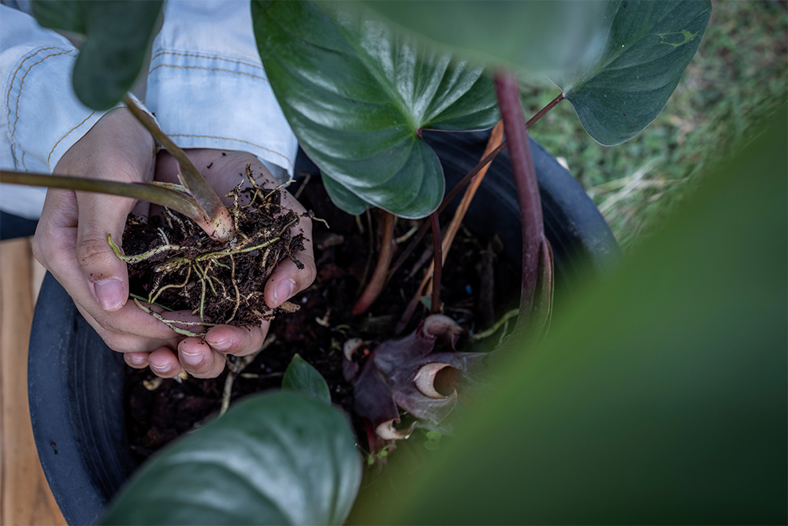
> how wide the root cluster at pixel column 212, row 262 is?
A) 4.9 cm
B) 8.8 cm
B)
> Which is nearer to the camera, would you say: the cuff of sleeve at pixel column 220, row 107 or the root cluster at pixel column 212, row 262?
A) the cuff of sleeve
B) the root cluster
B)
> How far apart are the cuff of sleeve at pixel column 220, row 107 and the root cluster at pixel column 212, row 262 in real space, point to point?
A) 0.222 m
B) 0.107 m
B)
